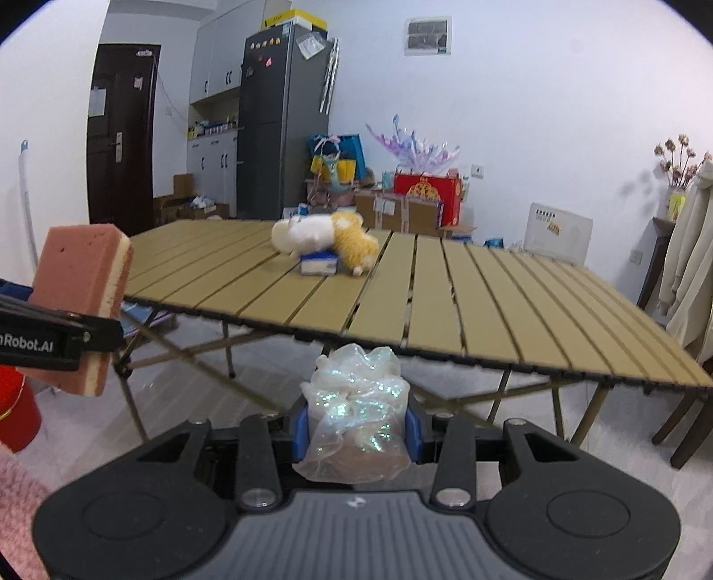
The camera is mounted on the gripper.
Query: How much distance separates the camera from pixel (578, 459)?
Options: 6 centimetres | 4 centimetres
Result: 6 centimetres
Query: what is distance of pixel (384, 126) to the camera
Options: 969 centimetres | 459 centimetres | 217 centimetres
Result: 217 centimetres
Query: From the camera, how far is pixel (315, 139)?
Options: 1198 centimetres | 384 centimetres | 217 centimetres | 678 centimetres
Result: 217 centimetres
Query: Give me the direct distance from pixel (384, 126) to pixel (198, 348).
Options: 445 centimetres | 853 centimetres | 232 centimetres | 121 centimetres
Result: 232 centimetres
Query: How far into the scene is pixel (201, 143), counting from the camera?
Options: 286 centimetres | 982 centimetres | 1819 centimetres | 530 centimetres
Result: 286 centimetres
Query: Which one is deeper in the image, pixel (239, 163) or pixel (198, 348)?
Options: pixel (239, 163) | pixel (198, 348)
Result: pixel (239, 163)
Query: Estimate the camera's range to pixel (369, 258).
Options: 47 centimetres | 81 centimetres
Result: 47 centimetres
